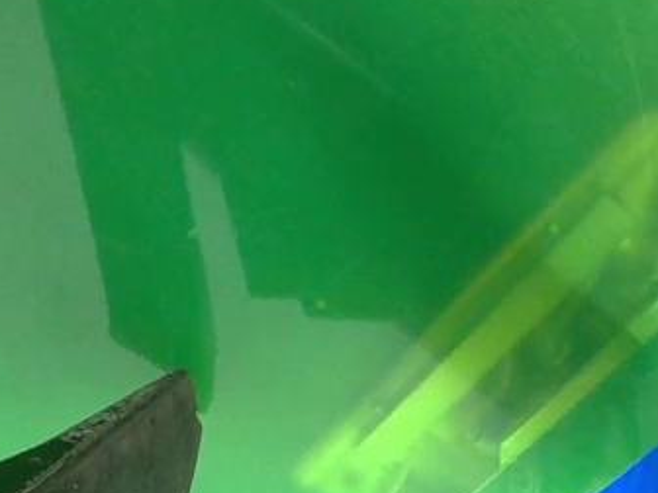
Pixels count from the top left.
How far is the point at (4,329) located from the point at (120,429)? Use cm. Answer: 4.4 centimeters
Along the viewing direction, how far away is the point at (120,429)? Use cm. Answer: 11.6 centimeters
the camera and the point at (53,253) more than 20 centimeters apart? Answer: no
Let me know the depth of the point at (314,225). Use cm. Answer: 14.1 centimeters
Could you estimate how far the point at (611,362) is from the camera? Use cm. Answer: 15.2 centimeters
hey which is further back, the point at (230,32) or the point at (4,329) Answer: the point at (4,329)
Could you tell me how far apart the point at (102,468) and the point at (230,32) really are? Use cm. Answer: 6.3 centimeters
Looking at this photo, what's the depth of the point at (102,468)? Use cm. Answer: 10.8 centimeters
